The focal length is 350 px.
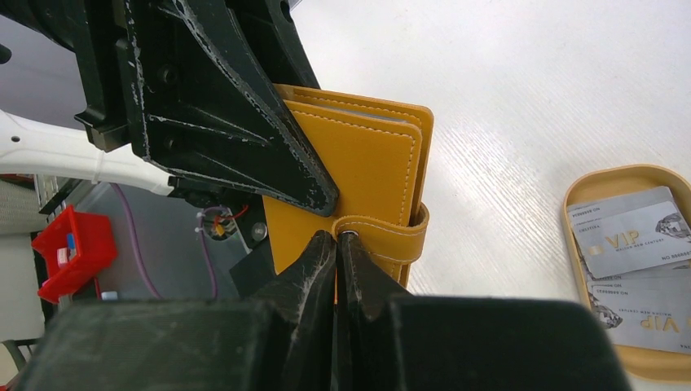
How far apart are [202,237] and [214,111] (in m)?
0.529

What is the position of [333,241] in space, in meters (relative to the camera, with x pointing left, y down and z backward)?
(0.003, 0.017, -0.128)

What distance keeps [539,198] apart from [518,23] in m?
0.229

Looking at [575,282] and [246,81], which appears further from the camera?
[575,282]

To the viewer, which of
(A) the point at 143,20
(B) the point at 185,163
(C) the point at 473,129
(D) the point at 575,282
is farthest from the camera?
(C) the point at 473,129

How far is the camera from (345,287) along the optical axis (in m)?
0.085

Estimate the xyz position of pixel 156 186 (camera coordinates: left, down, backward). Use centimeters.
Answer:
(24.0, -1.0, -45.0)

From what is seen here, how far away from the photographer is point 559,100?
407 millimetres

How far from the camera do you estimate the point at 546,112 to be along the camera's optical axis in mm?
411

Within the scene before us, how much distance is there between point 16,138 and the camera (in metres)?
0.356

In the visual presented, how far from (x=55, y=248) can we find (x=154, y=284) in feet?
0.938

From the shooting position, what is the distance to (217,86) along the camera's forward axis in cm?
13.1

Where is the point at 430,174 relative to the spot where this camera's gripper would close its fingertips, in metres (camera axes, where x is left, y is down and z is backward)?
(-0.117, -0.043, -0.309)

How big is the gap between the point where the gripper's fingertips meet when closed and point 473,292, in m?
0.317

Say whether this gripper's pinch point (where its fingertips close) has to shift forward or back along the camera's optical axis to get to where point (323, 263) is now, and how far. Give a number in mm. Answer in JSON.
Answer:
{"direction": "back", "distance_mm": 47}

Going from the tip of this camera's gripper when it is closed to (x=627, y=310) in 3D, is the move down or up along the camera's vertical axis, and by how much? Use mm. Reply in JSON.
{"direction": "down", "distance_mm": 95}

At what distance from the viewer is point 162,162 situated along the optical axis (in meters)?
0.145

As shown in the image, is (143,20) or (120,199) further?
(120,199)

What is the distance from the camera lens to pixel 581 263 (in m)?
0.355

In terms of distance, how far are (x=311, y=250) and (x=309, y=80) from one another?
0.230 feet

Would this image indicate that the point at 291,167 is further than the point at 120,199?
No

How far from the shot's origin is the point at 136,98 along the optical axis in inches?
5.06

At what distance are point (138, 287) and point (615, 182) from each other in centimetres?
76.8

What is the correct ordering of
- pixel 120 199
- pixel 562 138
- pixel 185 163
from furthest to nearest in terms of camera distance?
1. pixel 120 199
2. pixel 562 138
3. pixel 185 163

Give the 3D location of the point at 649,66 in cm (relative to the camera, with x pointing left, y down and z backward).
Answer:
(-33.1, -13.7, -37.4)

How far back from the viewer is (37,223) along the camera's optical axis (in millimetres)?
2142

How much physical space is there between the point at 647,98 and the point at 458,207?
225 millimetres
